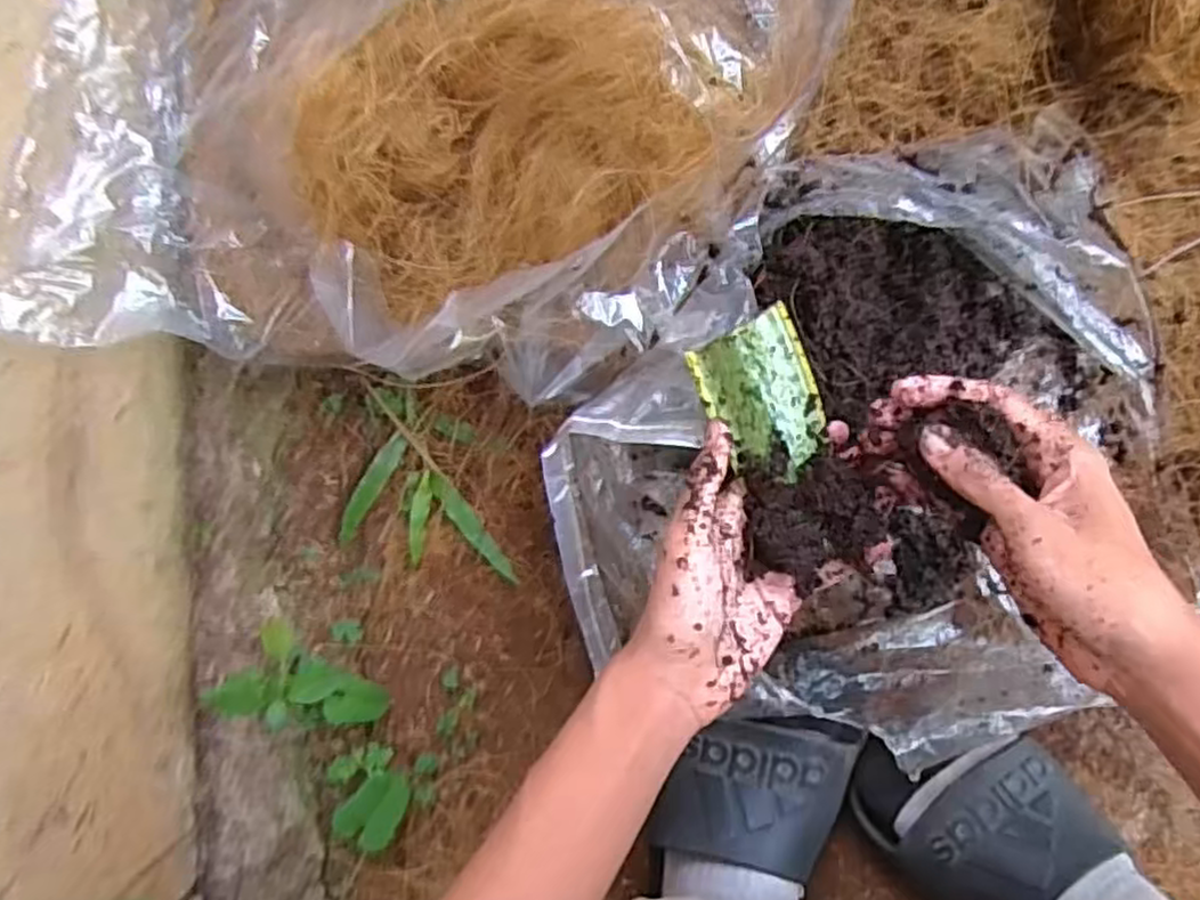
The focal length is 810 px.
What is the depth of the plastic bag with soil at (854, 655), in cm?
46.2
